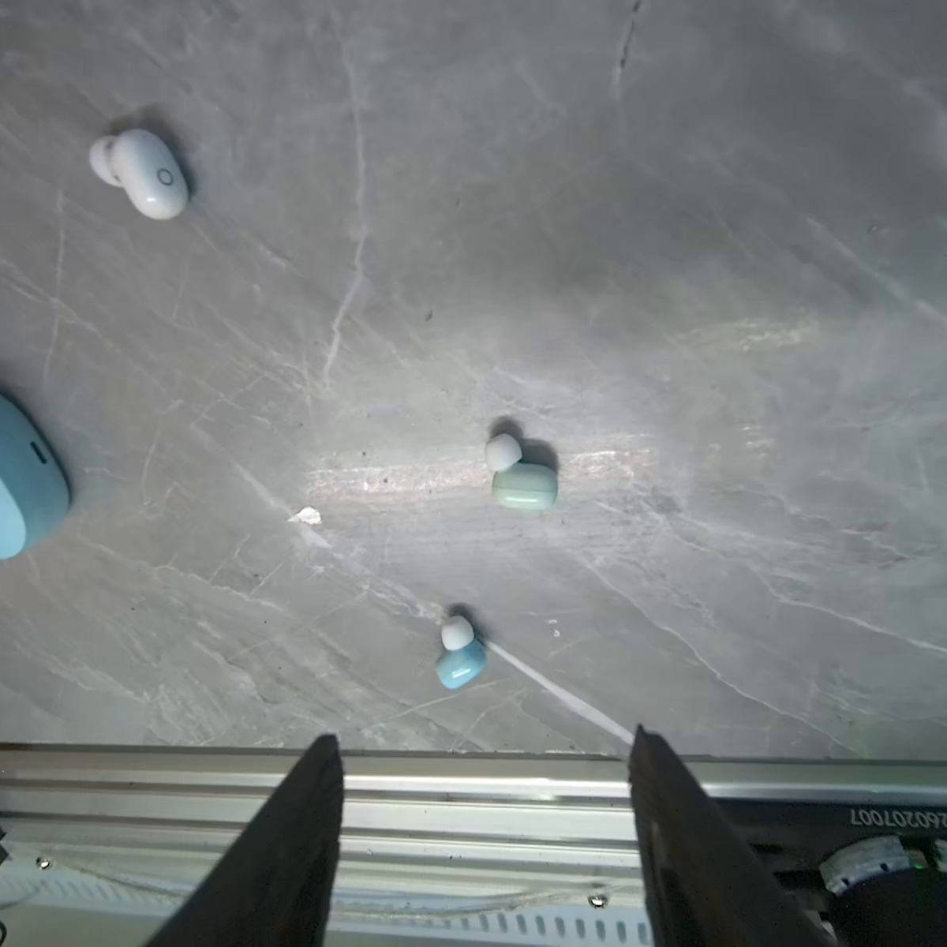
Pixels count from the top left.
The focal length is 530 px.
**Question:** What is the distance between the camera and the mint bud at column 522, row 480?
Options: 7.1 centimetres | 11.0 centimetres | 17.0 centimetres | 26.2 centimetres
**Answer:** 17.0 centimetres

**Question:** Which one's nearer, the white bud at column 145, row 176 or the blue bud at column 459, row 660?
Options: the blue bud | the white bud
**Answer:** the white bud

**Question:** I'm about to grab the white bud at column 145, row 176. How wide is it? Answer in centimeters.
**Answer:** 1.7 centimetres

